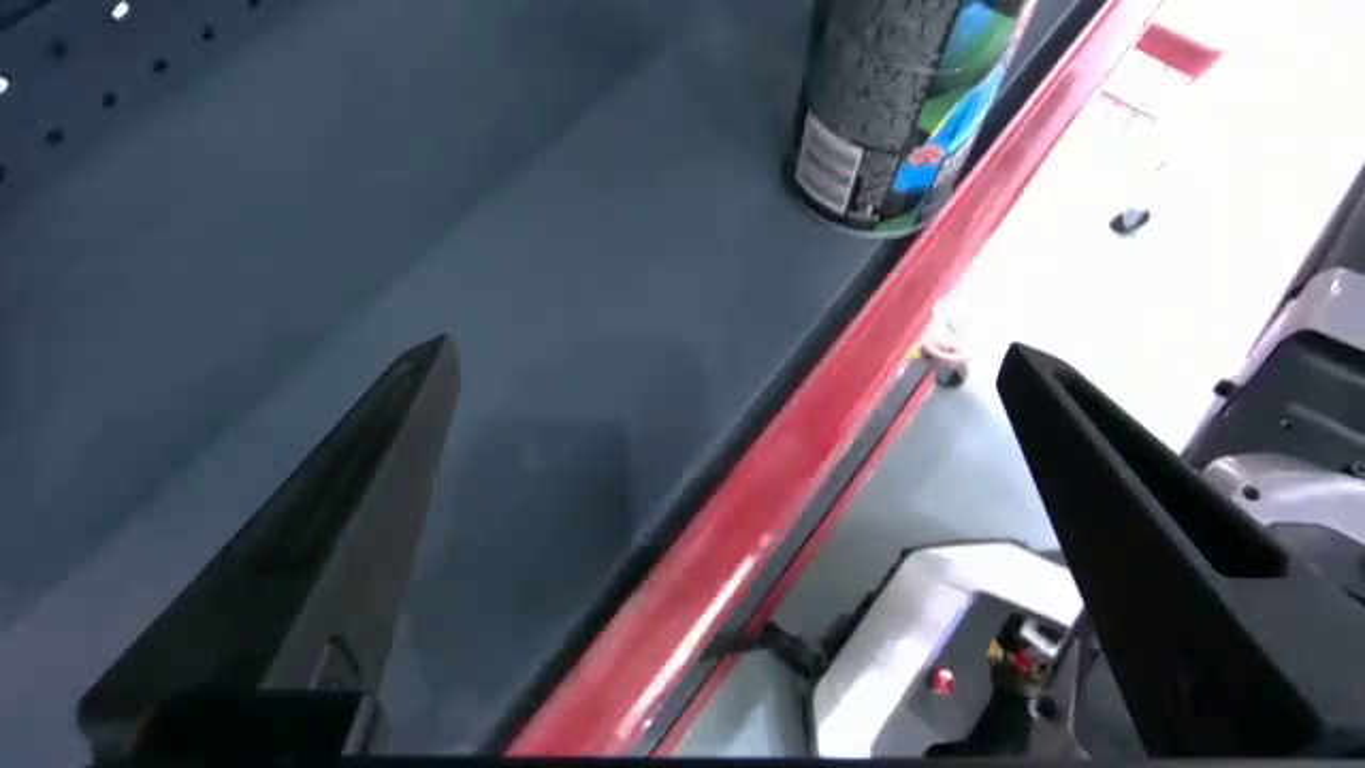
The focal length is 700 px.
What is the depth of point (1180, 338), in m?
1.360
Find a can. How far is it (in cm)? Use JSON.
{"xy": [907, 60], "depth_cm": 20.0}
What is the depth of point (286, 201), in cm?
28.5
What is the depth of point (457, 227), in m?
0.277
